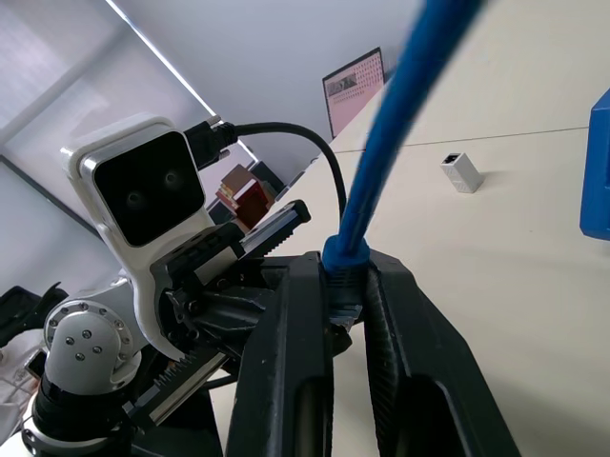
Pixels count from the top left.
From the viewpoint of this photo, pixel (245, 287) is 16 cm away.
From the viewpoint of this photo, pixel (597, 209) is 18 cm away.
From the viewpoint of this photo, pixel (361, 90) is 105 cm away.
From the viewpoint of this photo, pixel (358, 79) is 104 cm away.
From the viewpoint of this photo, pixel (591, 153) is 18 cm away.
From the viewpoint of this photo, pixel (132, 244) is 15 cm away.
